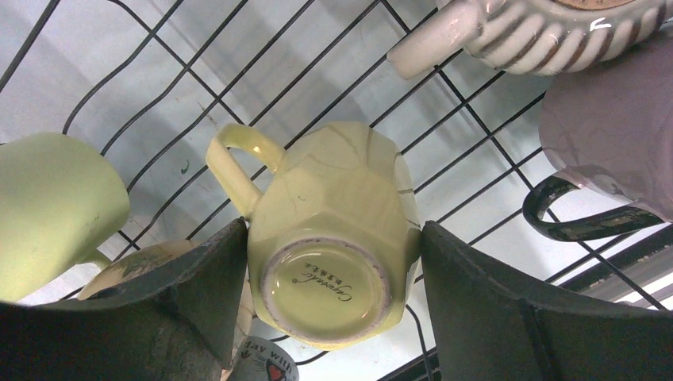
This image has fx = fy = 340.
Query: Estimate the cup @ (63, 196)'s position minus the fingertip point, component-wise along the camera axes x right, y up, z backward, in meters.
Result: (-0.155, 0.014, -0.043)
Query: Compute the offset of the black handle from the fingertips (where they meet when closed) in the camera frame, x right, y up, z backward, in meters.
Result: (0.124, 0.005, 0.006)
